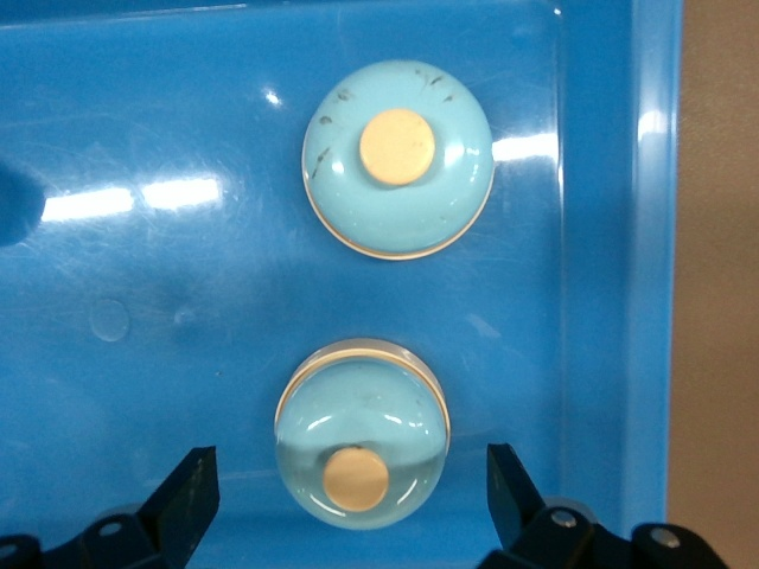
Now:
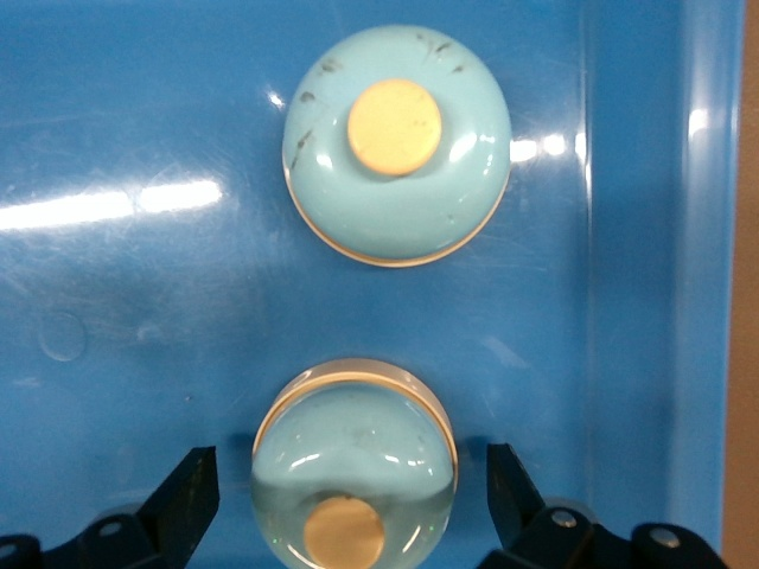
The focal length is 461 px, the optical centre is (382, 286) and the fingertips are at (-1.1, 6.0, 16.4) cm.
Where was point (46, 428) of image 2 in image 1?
[94, 399]
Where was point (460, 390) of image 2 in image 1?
[452, 365]
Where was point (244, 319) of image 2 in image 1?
[267, 305]
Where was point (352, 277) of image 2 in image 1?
[360, 269]
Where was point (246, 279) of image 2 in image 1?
[268, 270]
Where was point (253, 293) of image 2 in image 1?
[274, 282]
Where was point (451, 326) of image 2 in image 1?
[444, 311]
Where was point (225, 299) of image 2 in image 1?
[251, 287]
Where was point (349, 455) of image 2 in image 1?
[359, 415]
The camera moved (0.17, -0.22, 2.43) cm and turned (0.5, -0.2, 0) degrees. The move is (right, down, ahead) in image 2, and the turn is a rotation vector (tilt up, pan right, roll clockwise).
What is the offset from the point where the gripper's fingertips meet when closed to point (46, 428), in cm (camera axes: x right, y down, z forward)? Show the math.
Match in image 1: (94, 399)
Lens distortion: small
With the camera's turn undone = (94, 399) rotated by (-0.5, 0.2, 0) degrees = (96, 403)
Parallax in x = 96 - 46 = 50 px
Pixels from centre = 96 - 382 = -286 px
Depth = (focal length * move right - pixels from centre * move ahead) / parallax = (461 * 0.17 - (-286) * 2.43) / 50 = (78.37 - (-694.98)) / 50 = 773.35 / 50 = 15.5 cm
Right of the camera: about -11.4 cm
Down from the camera: about 4.9 cm
Offset = (right, down, depth) - fingertips = (-11.4, 4.9, 15.5) - (-1.1, 6.0, 16.4) = (-10.3, -1.1, -0.9) cm
Would closing now pinch that exact spot? no
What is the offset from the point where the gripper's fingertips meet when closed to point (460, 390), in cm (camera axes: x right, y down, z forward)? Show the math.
Match in image 1: (452, 365)
Lens distortion: small
With the camera's turn undone = (452, 365) rotated by (-0.5, 0.2, 0) degrees = (454, 369)
Parallax in y = 369 - 390 = -21 px
Pixels from centre = 369 - 286 = 83 px
Depth = (focal length * move down - pixels from centre * move ahead) / parallax = (461 * (-0.22) - 83 * 2.43) / (-21) = (-101.42 - 201.69) / (-21) = -303.11 / (-21) = 14.4 cm
Right of the camera = (x - centre x) * depth / focal length = (460 - 382) * 14.4 / 461 = 2.4 cm
Down from the camera = (y - centre y) * depth / focal length = (390 - 286) * 14.4 / 461 = 3.2 cm
Offset = (right, down, depth) - fingertips = (2.4, 3.2, 14.4) - (-1.1, 6.0, 16.4) = (3.5, -2.8, -2.0) cm
Would closing now pinch that exact spot? no
